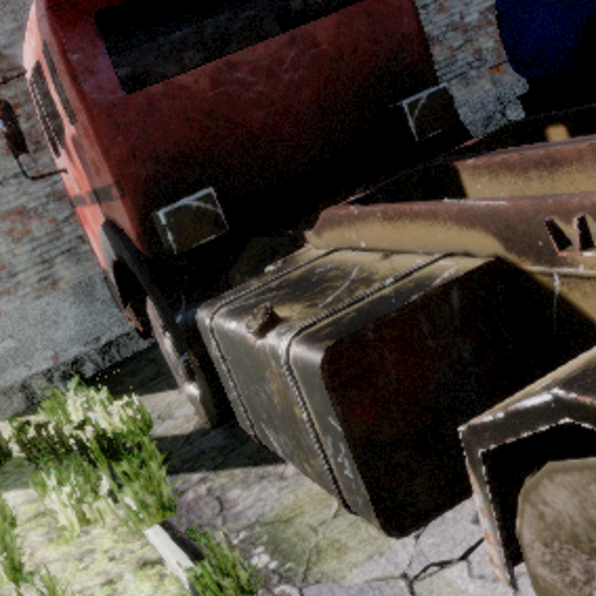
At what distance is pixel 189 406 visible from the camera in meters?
6.38

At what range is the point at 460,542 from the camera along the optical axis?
11.6 feet

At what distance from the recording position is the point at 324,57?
524 centimetres

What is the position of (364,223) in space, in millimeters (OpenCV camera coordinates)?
(296, -385, 3524)

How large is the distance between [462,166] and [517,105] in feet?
26.6

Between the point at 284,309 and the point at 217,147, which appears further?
the point at 217,147

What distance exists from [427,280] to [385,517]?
911mm

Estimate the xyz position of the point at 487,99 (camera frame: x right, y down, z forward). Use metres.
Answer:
(2.73, -3.04, 10.87)

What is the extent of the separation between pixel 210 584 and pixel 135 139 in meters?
2.92

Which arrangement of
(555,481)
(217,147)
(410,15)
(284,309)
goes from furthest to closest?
(410,15), (217,147), (284,309), (555,481)

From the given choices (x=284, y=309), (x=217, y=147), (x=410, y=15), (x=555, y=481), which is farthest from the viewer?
(x=410, y=15)

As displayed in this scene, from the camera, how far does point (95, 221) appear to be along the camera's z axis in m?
5.80

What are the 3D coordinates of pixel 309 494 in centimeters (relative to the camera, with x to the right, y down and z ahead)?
(2, 122, 439)

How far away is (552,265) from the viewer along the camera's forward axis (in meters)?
2.61

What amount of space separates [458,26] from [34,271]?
7.19 metres

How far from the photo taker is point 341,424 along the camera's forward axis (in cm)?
252

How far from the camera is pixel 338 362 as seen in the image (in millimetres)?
2520

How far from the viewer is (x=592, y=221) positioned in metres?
2.38

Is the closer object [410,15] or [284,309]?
[284,309]

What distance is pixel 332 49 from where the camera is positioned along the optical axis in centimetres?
527

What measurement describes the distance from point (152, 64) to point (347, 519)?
21.4 feet

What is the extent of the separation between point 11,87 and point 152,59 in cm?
186
